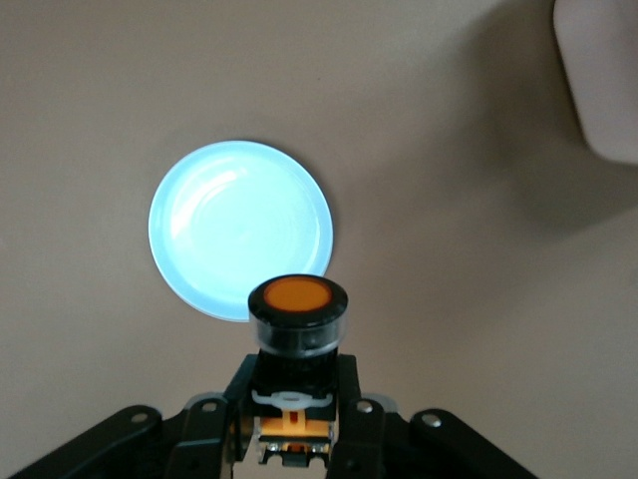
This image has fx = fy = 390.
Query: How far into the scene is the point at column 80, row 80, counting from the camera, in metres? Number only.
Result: 0.364
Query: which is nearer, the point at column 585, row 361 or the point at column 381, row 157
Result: point at column 381, row 157
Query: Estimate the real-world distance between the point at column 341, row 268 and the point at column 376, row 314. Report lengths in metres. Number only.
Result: 0.068
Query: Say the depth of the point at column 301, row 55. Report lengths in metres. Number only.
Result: 0.369
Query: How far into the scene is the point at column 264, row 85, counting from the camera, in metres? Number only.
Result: 0.374
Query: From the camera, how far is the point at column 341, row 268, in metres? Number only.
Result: 0.422
